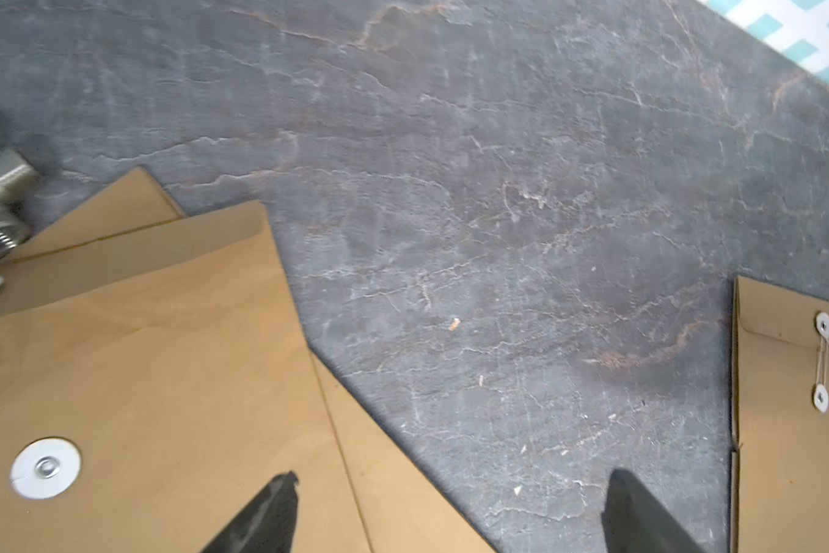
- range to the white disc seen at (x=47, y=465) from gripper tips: 21 cm
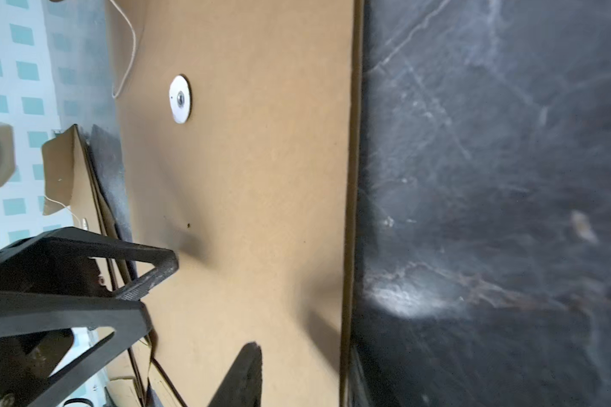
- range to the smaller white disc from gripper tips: 14 cm
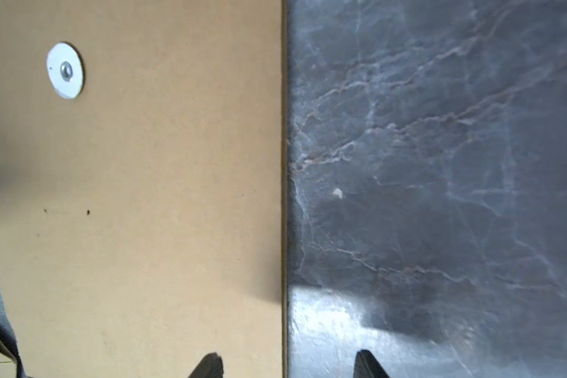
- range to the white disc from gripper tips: 18 cm
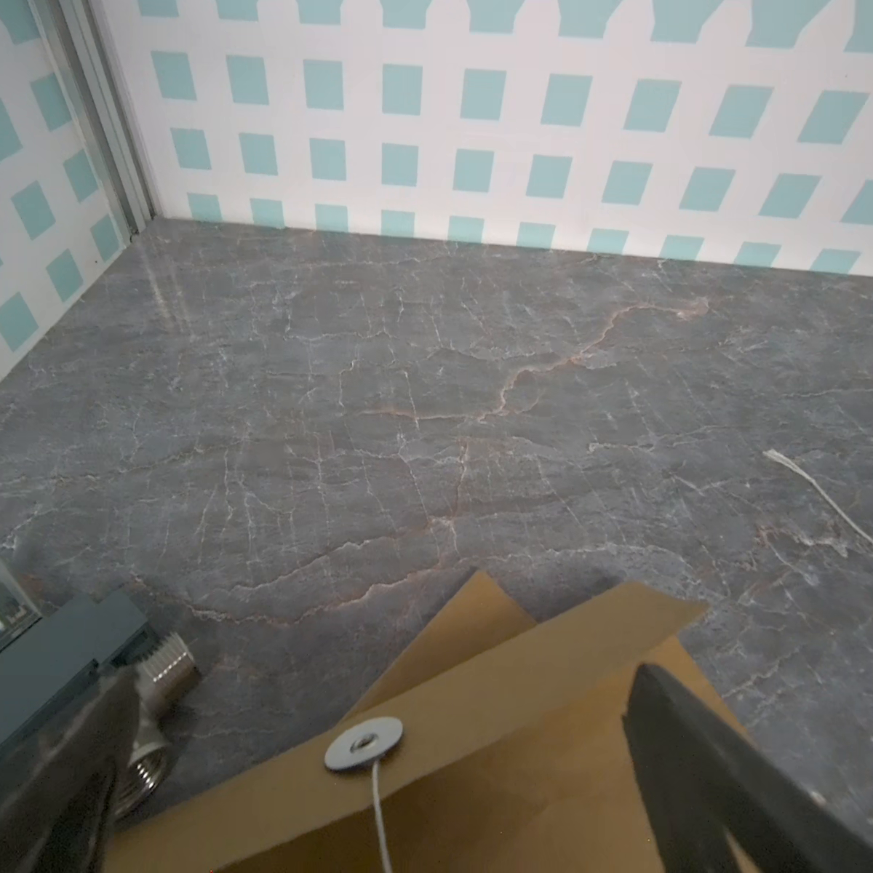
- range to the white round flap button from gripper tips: 6 cm
